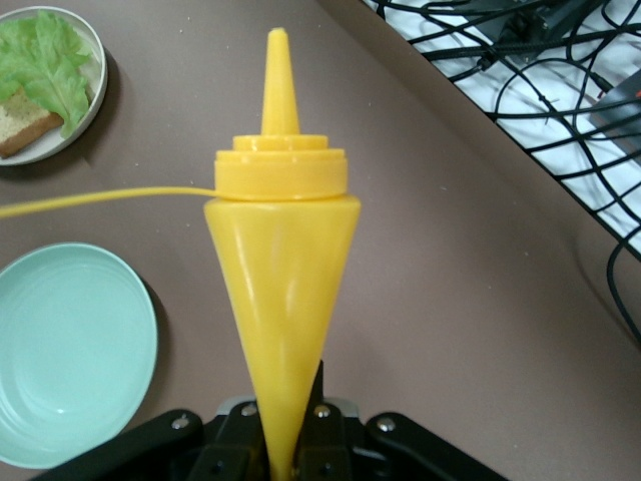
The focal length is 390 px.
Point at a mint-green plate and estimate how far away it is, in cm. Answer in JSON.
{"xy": [78, 335], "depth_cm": 37.3}
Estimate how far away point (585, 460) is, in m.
0.313
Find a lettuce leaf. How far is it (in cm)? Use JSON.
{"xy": [41, 47], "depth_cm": 41.7}
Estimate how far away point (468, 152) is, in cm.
38.5
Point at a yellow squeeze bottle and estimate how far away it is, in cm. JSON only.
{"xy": [283, 214], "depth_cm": 8.8}
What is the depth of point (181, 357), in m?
0.366
